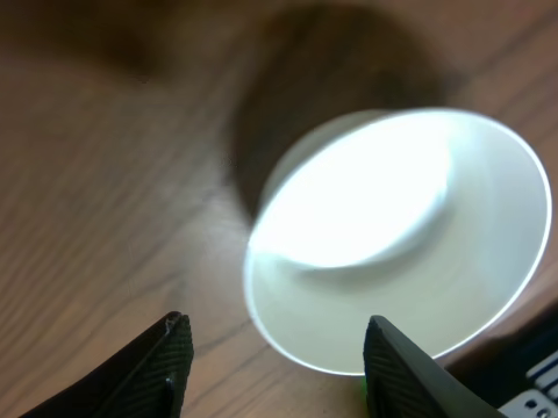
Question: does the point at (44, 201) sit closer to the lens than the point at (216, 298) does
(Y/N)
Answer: Y

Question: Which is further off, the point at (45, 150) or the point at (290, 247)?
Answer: the point at (290, 247)

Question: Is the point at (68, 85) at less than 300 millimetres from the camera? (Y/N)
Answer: Y

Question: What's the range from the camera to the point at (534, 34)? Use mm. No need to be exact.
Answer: roughly 159 millimetres

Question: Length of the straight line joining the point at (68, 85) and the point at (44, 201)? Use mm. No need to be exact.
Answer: roughly 51 millimetres

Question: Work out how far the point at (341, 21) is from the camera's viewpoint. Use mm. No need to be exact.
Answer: roughly 144 millimetres

